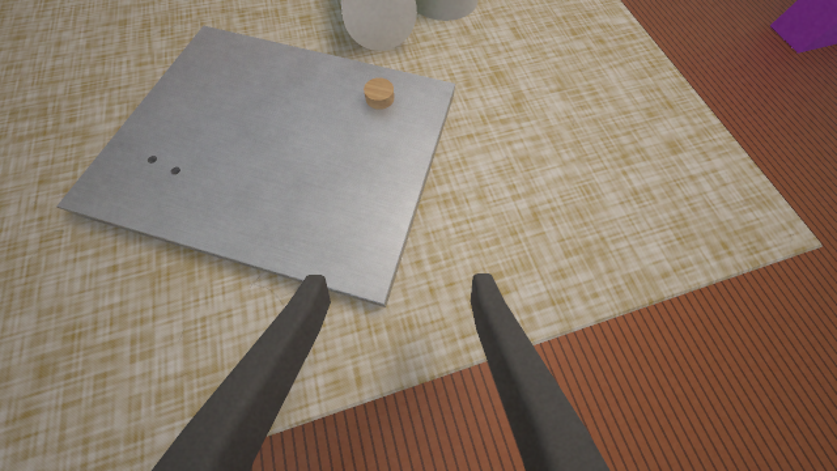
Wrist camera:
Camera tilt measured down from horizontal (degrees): 69
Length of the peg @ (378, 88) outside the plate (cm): 0.9
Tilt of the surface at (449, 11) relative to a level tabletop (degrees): 90
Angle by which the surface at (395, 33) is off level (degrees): 90
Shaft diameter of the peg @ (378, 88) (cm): 2.2
